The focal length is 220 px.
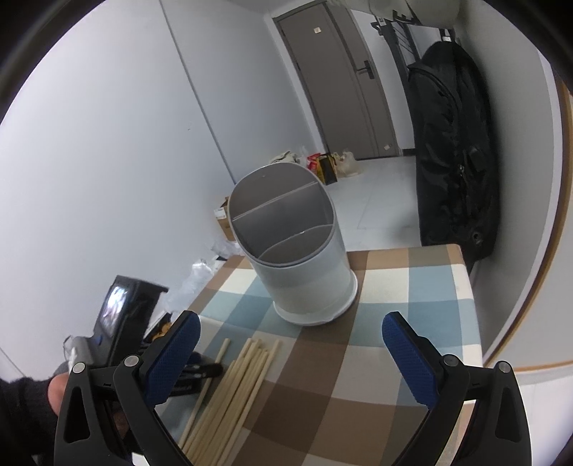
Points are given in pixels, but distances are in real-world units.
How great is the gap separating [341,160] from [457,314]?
193.7 cm

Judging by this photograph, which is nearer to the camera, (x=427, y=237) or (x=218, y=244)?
(x=427, y=237)

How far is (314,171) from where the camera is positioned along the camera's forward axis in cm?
183.6

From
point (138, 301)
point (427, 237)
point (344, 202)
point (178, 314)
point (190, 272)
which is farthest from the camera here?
point (344, 202)

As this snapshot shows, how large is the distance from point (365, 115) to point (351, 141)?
0.366m

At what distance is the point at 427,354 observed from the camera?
0.221ft

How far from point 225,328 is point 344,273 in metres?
0.192

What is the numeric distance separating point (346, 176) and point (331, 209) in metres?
1.869

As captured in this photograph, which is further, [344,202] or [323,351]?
[344,202]

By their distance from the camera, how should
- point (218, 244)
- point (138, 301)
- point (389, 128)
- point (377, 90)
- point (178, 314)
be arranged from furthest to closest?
1. point (389, 128)
2. point (377, 90)
3. point (218, 244)
4. point (178, 314)
5. point (138, 301)

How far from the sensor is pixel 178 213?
1059 mm

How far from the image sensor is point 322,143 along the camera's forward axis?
235.3 cm

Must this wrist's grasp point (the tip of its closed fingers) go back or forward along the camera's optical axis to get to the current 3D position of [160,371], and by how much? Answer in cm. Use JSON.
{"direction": "back", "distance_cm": 6.5}

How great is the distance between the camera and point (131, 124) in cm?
76.1

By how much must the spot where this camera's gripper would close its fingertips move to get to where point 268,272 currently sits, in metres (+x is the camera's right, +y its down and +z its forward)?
(-0.025, -0.013, 0.087)

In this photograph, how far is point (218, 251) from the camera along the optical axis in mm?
1254

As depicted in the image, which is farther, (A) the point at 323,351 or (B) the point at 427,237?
(B) the point at 427,237

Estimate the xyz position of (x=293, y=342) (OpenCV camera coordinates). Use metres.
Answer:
(0.001, 0.113, 0.248)

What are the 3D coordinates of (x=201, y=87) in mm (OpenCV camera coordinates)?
(-599, -1057, 1074)

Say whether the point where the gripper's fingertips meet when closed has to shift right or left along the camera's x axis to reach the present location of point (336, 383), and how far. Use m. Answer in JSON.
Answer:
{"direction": "right", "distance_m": 0.043}

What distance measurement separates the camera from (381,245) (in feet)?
3.293

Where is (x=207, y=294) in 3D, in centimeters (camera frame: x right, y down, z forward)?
(-15.9, 8.7, 38.8)

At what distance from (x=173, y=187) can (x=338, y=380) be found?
1.171 m

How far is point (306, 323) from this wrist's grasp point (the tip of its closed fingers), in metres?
0.134

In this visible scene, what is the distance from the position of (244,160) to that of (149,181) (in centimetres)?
73.2

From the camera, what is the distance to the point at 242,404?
0.629 ft

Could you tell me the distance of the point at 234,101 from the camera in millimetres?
1330
